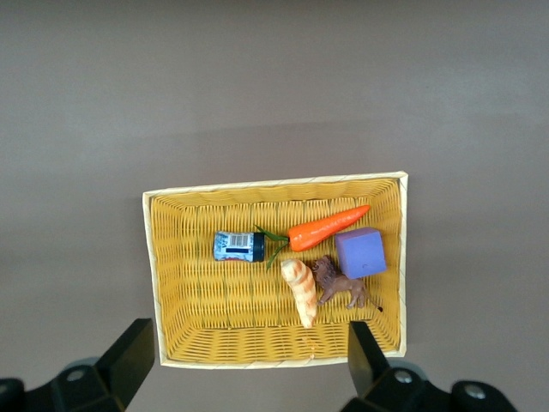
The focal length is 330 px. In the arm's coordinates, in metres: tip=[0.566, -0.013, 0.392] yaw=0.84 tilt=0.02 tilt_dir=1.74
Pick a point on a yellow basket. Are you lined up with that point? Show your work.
Yellow basket: at (162, 284)
Spot straight below the gripper: (265, 220)
Offset right in the picture ≈ -0.159 m
Offset up in the picture ≈ -0.093 m
Picture right, in the arm's axes = (cos(yaw), sin(yaw)) = (cos(0.84), sin(0.84)) = (0.667, 0.745)
Picture up, in the arm's axes = (-sin(yaw), cos(yaw)) = (-0.745, 0.667)
Move = offset right × picture right + offset up × picture up = -0.159 × (0.667, 0.745) + (-0.093) × (-0.745, 0.667) = (-0.037, -0.180) m
New position = tip + move = (0.566, -0.013) + (-0.037, -0.180) = (0.529, -0.193) m
Distance to move = √((-0.037)² + (-0.180)²) = 0.184 m
Lined up (within 0.02 m)? 0.184 ≥ 0.02, so no
